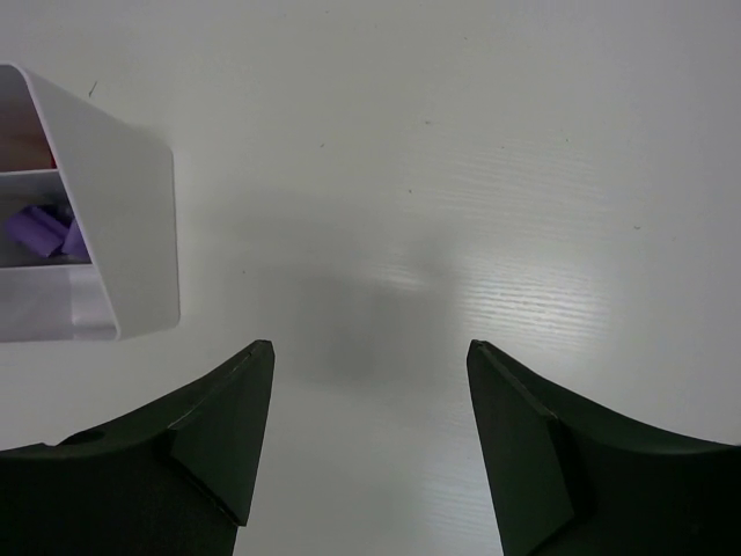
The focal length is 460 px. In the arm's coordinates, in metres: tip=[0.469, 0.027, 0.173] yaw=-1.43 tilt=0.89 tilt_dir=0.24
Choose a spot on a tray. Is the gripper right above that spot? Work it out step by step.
Tray: pixel (130, 238)
Going straight down, the gripper lands at: (404, 320)
Error right in the image ≈ -0.172 m
Error up in the image ≈ 0.056 m
Image right, in the arm's axes = (cos(yaw), sin(yaw)) = (cos(-1.43), sin(-1.43)) = (0.140, -0.990)
Image up, in the arm's axes = (-sin(yaw), cos(yaw)) = (0.990, 0.140)
Move = error right × image right + error up × image up = -0.172 × (0.140, -0.990) + 0.056 × (0.990, 0.140) = (0.031, 0.178) m
Target = tip + move = (0.469, 0.027) + (0.031, 0.178) = (0.500, 0.205) m
Length of the move = √(0.031² + 0.178²) = 0.181 m
Lined up (within 0.02 m)? 0.181 ≥ 0.02, so no
